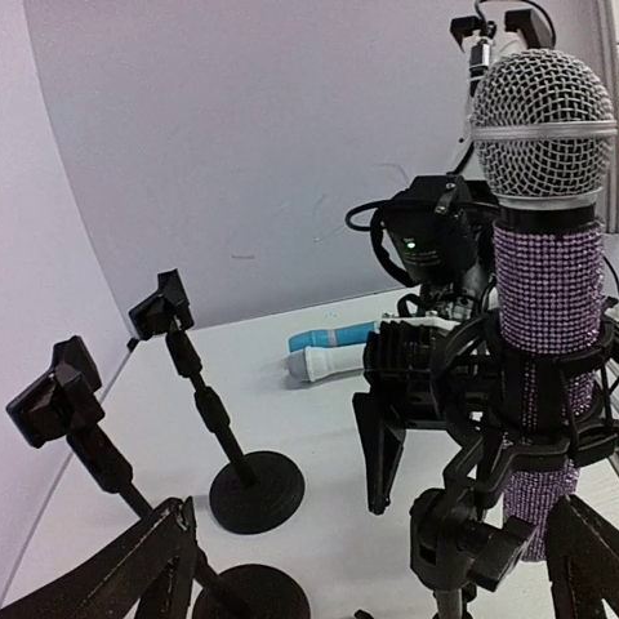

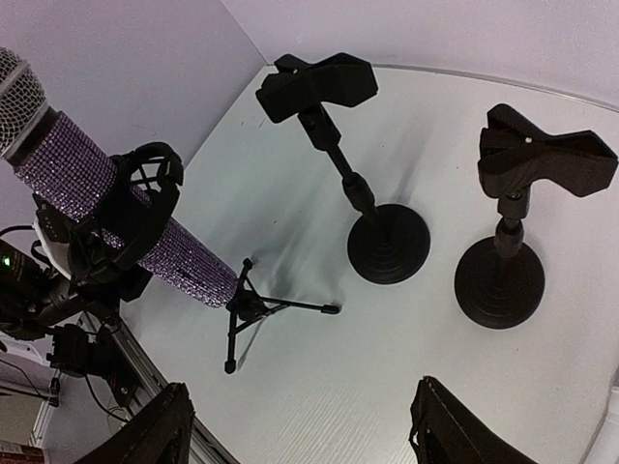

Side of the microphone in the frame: left.
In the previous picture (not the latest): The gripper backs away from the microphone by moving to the left.
